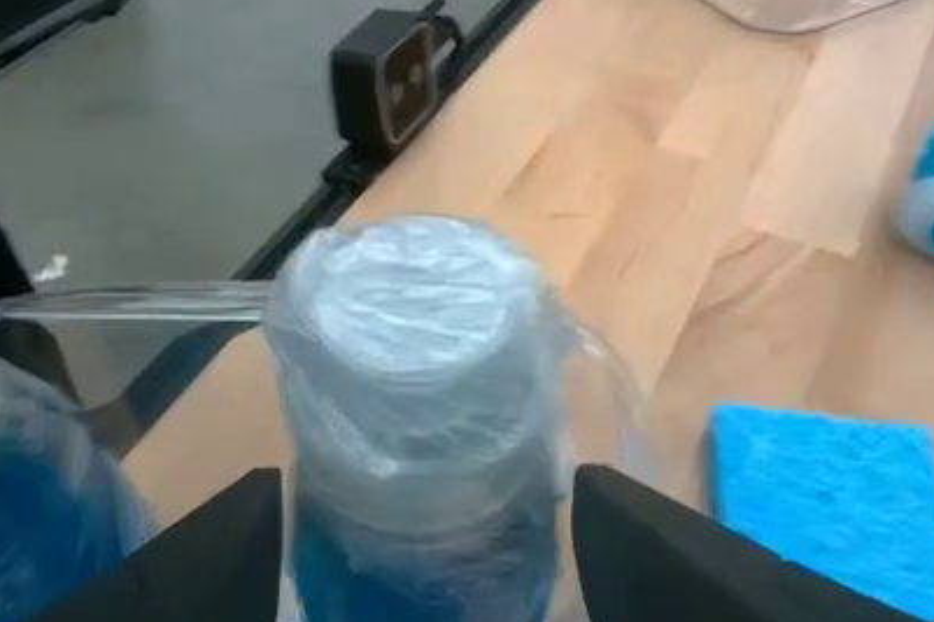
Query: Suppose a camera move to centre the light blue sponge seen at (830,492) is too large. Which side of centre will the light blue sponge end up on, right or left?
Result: left
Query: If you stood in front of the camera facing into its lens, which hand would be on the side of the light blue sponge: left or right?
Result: left
